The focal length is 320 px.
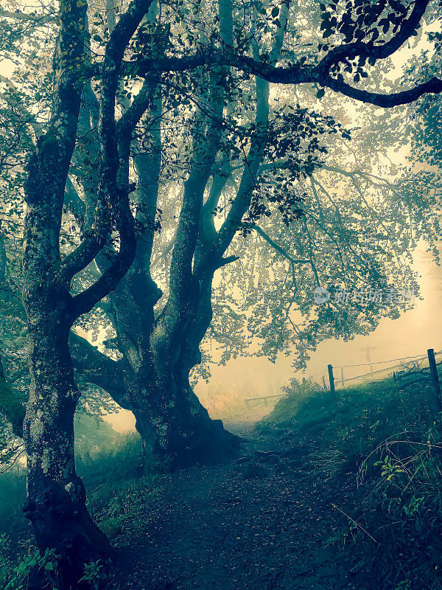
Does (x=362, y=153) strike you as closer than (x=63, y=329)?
No

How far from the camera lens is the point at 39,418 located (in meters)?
4.89

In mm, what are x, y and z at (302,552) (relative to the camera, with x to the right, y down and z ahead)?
(1103, 3480, 4273)

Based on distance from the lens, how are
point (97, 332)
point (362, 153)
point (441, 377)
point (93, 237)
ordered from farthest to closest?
point (97, 332) → point (362, 153) → point (441, 377) → point (93, 237)

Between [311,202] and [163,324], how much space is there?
8.72m

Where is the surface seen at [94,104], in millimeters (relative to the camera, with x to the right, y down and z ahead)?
(-3078, -4639, 7680)

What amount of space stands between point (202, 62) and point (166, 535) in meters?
7.51

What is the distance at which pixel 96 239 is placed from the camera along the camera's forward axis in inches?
200

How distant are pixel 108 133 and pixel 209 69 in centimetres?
180

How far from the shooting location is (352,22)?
142 inches

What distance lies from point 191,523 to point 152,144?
23.6 feet

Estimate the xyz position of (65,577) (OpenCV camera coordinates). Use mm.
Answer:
(-1983, 3595, 4012)

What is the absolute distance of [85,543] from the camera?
4344 mm

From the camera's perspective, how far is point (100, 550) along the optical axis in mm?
4430

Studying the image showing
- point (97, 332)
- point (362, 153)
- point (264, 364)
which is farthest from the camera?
point (264, 364)

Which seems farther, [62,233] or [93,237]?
[62,233]

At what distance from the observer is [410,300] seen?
14.8 m

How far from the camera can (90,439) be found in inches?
907

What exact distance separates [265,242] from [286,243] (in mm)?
2770

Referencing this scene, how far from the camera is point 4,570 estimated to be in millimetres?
4949

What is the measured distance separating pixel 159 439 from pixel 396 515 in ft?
21.3

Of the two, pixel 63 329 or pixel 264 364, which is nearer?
pixel 63 329

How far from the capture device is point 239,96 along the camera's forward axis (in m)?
5.17
